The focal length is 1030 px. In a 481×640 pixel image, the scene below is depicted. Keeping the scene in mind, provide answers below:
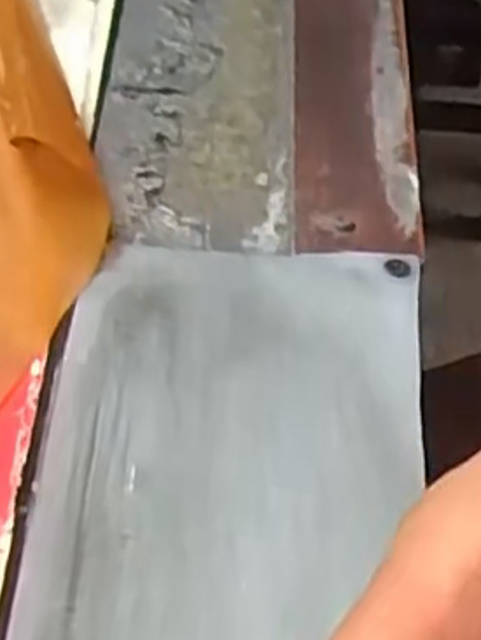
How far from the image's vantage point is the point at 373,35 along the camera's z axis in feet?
1.182

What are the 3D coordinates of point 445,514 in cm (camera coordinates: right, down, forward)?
(3.6, 3.4, 17.9)

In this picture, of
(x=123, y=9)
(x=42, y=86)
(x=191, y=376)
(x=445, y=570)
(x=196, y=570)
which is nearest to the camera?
(x=445, y=570)

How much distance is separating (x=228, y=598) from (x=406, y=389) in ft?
0.243

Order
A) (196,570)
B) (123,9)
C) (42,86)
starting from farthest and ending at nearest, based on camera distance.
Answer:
(123,9) > (42,86) > (196,570)

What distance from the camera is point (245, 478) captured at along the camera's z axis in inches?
9.78

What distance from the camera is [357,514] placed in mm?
243

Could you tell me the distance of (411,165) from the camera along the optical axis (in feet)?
1.050

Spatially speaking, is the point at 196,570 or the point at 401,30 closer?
the point at 196,570

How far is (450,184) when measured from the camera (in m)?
1.232

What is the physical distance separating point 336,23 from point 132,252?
13.2cm

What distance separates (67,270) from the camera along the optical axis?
283mm

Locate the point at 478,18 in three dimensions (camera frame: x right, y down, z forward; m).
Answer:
(0.214, -0.270, 0.947)

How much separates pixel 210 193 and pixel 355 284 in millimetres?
58

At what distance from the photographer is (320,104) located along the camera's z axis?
340 millimetres

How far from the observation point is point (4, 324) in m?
0.276

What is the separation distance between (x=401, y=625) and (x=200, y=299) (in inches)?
4.97

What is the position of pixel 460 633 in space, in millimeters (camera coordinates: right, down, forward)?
(37, 53, 172)

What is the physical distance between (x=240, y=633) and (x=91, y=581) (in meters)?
0.036

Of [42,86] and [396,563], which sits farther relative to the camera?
[42,86]

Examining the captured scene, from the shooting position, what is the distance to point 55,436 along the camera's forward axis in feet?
0.848

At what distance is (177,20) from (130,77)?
33mm

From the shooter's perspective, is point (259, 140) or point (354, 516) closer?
point (354, 516)
